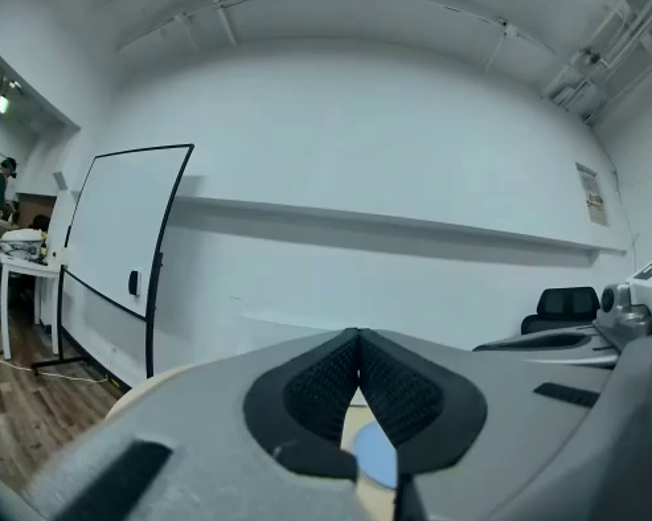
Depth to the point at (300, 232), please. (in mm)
~1078 mm
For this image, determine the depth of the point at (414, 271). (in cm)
~99.6 cm
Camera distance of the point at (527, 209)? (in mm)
~804 mm
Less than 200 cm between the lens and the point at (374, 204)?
Yes
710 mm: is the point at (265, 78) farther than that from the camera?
Yes
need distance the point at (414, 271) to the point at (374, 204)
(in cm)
~42.1 cm
